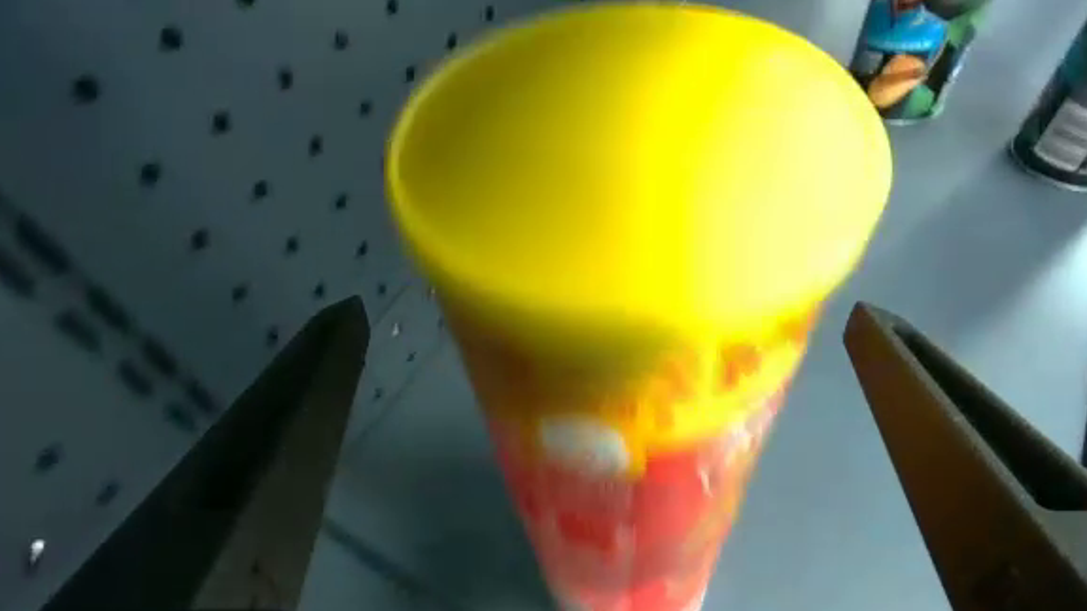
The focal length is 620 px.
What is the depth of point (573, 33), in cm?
9.6
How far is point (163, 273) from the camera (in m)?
0.191
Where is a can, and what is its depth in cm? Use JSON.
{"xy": [919, 29], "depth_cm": 36.1}
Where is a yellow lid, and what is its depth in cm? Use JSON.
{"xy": [638, 169], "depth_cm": 8.1}
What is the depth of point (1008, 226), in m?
0.349
